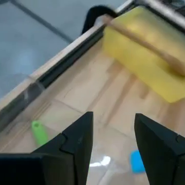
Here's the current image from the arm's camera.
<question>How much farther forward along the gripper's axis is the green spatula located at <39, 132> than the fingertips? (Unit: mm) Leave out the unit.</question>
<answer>150</answer>
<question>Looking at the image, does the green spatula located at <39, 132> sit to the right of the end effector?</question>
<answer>no</answer>
